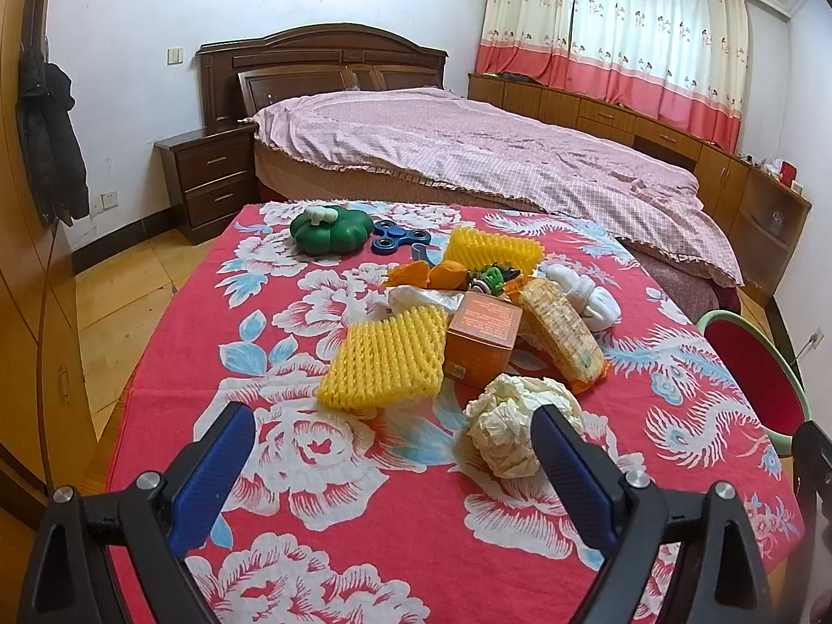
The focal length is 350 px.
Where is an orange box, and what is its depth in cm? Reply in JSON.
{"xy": [483, 327], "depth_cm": 22.3}
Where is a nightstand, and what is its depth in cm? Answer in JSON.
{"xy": [209, 166], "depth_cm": 136.6}
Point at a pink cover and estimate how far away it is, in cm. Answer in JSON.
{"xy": [572, 179], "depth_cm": 82.2}
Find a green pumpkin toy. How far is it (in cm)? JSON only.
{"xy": [330, 228], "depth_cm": 36.8}
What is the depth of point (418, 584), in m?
0.135
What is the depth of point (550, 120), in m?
2.606
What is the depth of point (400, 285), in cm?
28.1
